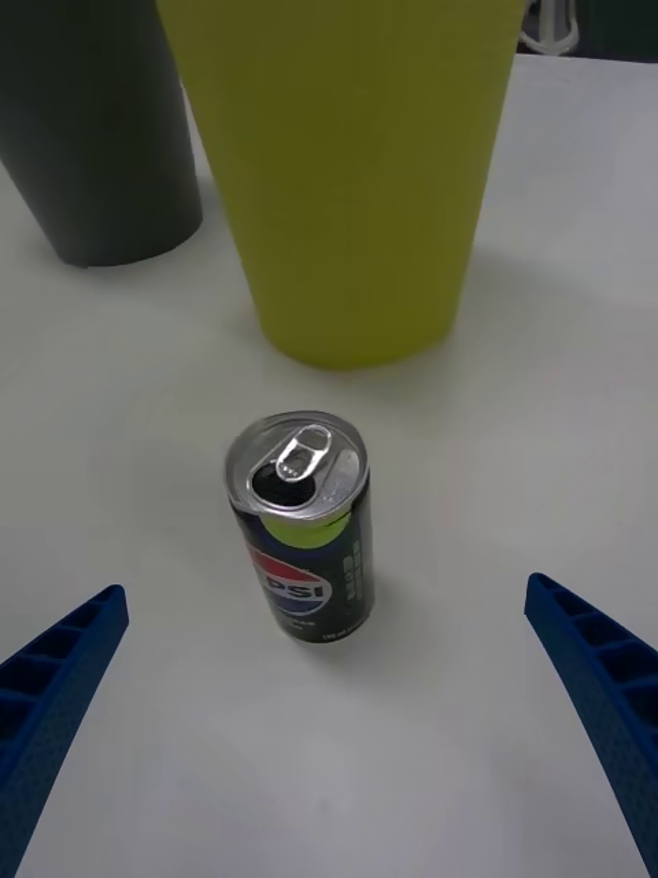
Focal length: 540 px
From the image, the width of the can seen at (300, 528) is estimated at 4.9 cm.
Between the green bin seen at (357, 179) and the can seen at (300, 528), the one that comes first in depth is the can.
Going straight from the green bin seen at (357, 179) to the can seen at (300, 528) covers 18.6 cm.
